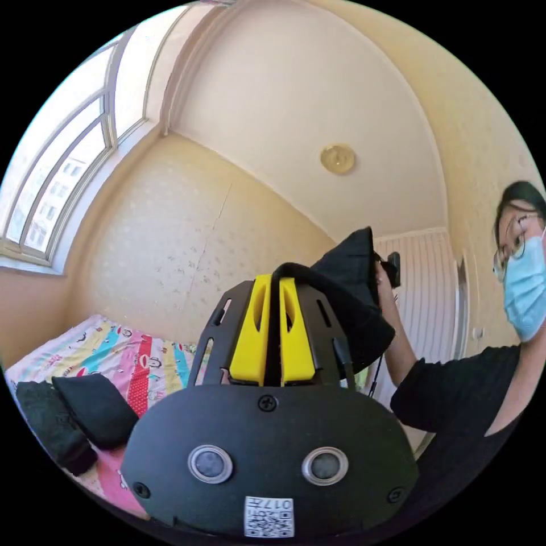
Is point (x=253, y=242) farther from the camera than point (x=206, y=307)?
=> Yes.
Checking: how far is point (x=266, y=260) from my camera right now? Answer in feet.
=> 7.2 ft.
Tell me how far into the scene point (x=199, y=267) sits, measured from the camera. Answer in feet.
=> 5.8 ft.
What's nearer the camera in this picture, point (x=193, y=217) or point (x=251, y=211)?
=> Point (x=193, y=217).
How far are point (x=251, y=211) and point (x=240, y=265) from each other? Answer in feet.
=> 2.5 ft.
